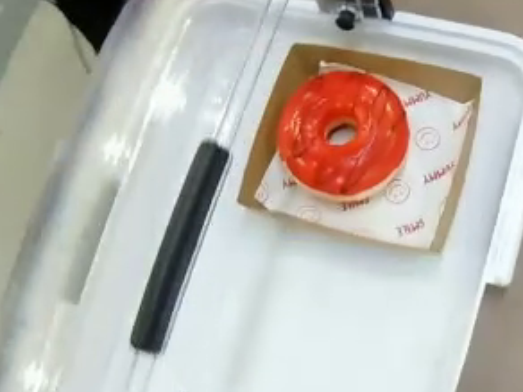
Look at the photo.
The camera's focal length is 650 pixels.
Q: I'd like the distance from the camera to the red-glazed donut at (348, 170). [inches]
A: 16.9 inches
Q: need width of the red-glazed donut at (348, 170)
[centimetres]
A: 9.0 centimetres
